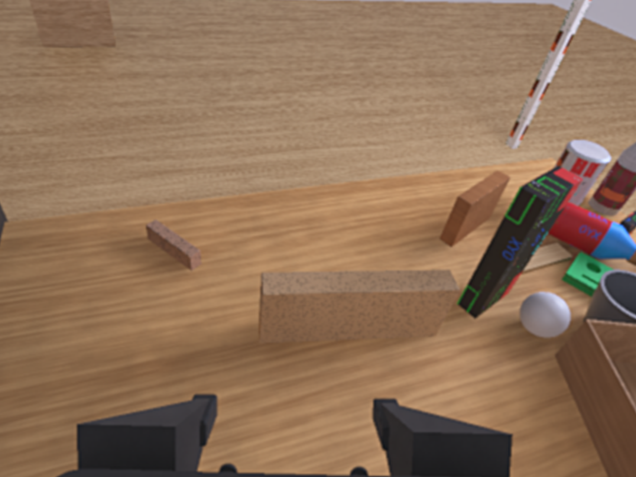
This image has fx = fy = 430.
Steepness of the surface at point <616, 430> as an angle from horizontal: 90 degrees
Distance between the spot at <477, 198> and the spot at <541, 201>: 18.4 cm
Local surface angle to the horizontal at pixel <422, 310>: 90 degrees
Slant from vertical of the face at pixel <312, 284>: 90 degrees
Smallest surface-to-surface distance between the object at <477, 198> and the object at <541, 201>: 7.4 cm
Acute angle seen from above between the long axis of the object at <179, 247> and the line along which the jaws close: 37 degrees
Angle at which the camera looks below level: 43 degrees
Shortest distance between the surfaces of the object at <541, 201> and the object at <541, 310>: 2.5 cm
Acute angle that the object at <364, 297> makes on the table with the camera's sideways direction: 8 degrees
